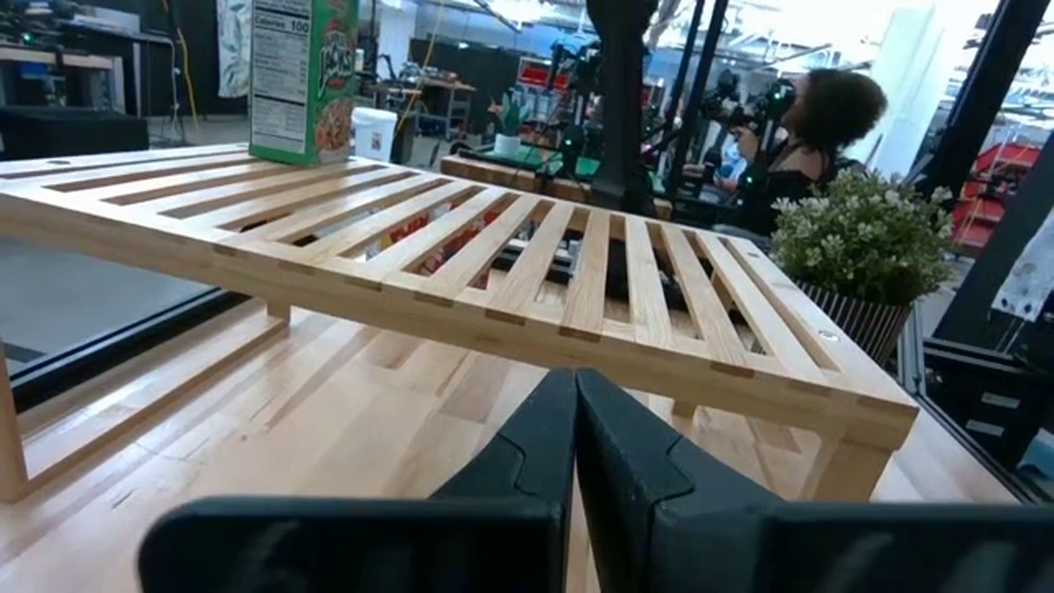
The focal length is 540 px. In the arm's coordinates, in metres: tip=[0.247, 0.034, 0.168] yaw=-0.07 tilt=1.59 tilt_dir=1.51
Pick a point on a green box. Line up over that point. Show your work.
Green box: pixel (302, 60)
Spot straight below the gripper: below the image
Gap right in the image ≈ -0.163 m
Gap up in the image ≈ 0.253 m
Image right, in the arm's axes = (cos(yaw), sin(yaw)) = (cos(-0.07), sin(-0.07)) = (0.998, -0.070)
Image up, in the arm's axes = (-sin(yaw), cos(yaw)) = (0.070, 0.998)
Move = gap right * image right + gap up * image up = -0.163 * (0.998, -0.070) + 0.253 * (0.070, 0.998) = (-0.145, 0.264) m
Goal = tip + move = (0.247, 0.034) + (-0.145, 0.264) = (0.102, 0.298) m
Distance to move = sqrt((-0.145)^2 + 0.264^2) = 0.301 m
Lined up already (within 0.02 m)? 0.301 >= 0.02, so no
